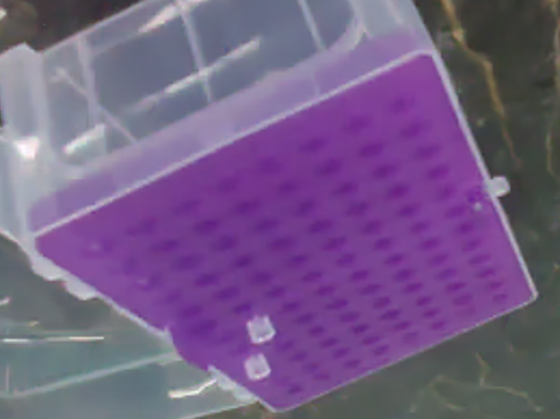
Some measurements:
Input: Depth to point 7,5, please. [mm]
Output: 193 mm
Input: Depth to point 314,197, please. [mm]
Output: 190 mm
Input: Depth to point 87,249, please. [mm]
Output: 185 mm
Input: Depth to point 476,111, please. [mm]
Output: 258 mm
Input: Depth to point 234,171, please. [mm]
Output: 178 mm
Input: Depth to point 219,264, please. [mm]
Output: 201 mm
